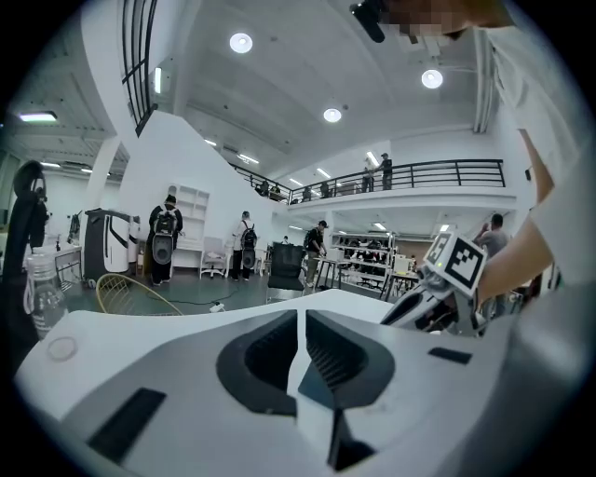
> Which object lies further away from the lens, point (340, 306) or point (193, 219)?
point (193, 219)
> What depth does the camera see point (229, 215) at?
3.39 m
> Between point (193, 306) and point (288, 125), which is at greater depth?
point (288, 125)
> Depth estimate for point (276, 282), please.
1.88 m
